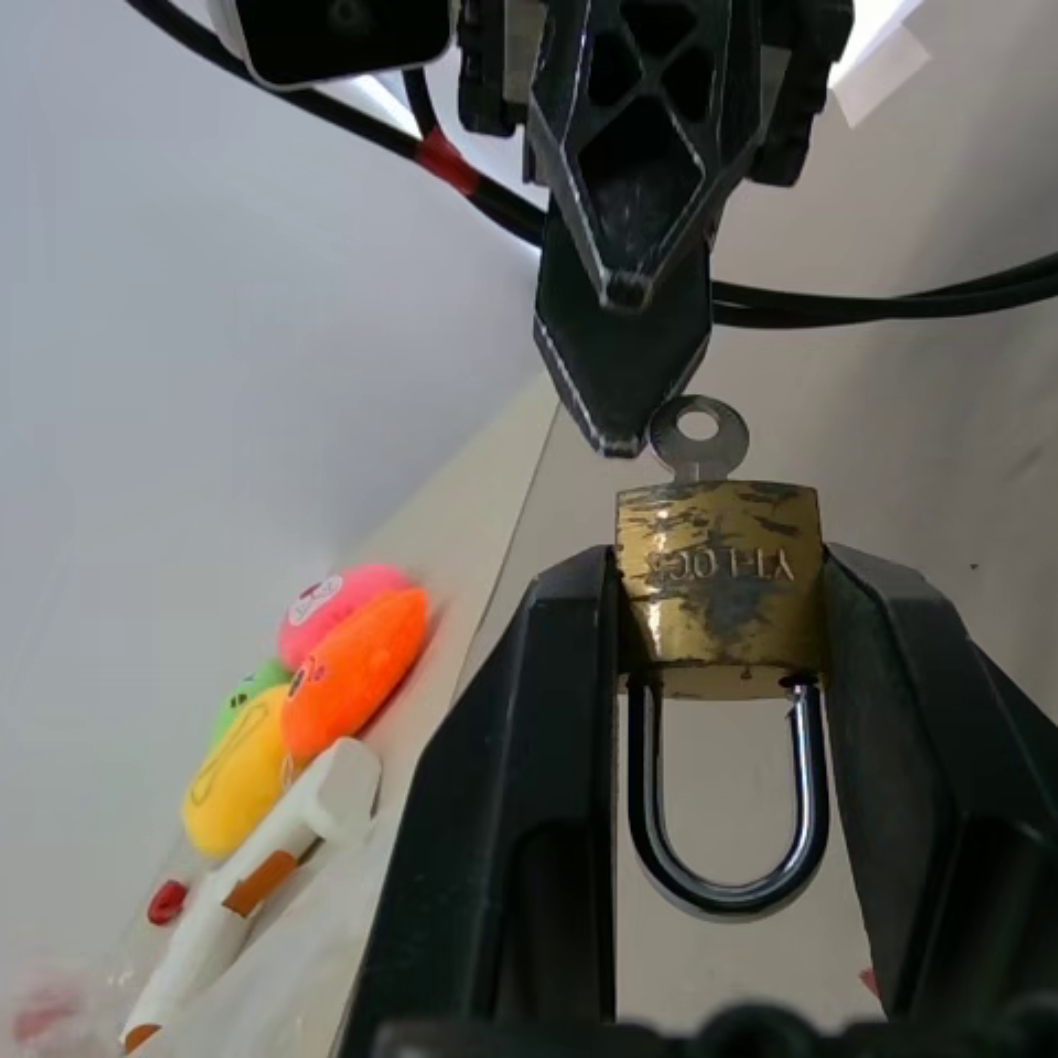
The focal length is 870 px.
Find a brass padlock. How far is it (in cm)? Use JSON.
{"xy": [719, 556], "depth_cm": 8.9}
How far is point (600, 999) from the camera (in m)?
0.069
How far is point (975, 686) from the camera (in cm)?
6.9
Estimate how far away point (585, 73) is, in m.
0.098
